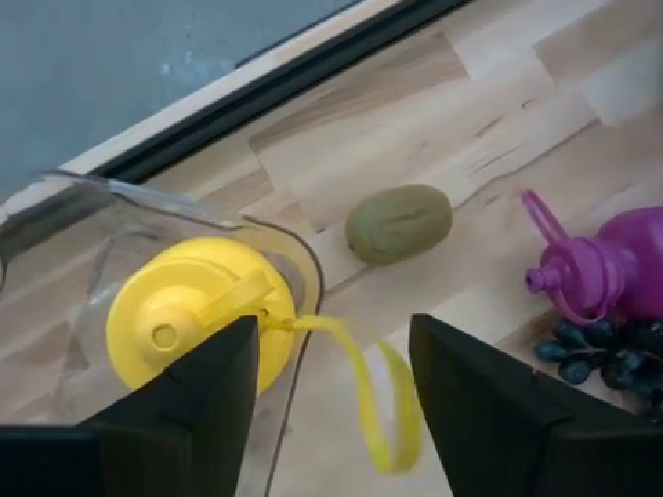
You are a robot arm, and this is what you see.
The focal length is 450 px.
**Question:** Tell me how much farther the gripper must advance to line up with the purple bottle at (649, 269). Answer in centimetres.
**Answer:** 15.0 cm

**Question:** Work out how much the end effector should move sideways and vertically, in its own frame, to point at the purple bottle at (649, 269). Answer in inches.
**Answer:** right by 7.9 in, down by 1.8 in

